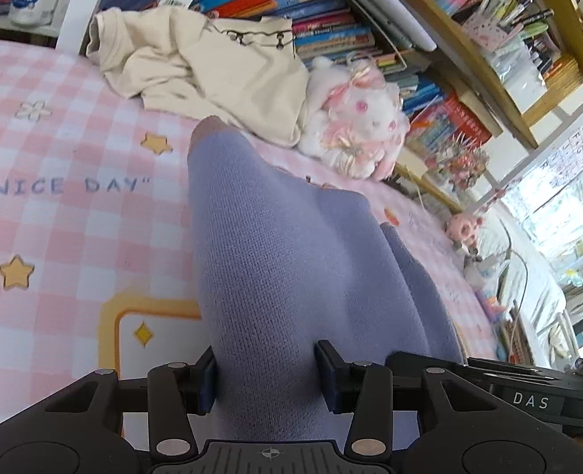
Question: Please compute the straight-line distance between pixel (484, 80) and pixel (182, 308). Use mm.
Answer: around 675 mm

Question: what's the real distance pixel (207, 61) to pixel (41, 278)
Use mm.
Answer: around 328 mm

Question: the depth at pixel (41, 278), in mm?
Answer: around 165 mm

